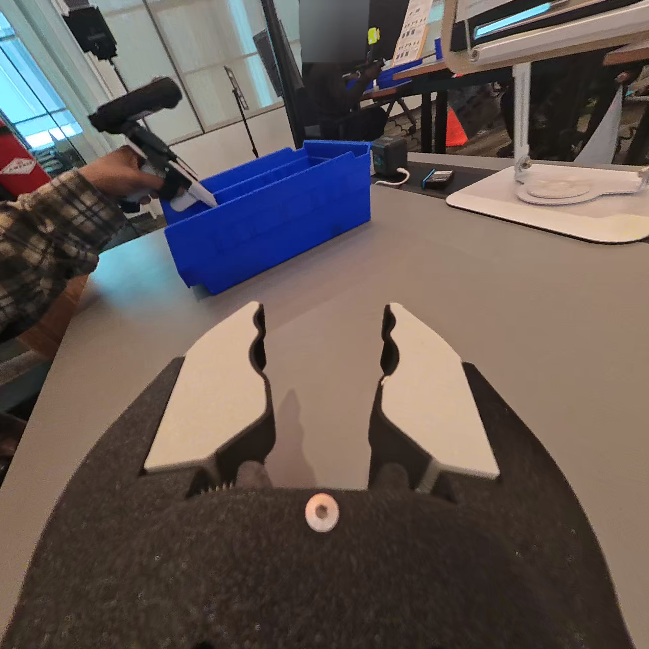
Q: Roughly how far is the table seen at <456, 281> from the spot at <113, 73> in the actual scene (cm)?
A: 522.4
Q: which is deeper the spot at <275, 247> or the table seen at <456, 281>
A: spot at <275, 247>
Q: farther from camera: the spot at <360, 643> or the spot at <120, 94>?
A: spot at <120, 94>
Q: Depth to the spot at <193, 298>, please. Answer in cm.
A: 37.9
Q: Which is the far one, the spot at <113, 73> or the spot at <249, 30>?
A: spot at <249, 30>
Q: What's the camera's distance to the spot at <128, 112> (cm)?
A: 37.5
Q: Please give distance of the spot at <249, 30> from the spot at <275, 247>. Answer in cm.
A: 559.5
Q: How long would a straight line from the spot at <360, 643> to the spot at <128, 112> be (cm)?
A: 55.0
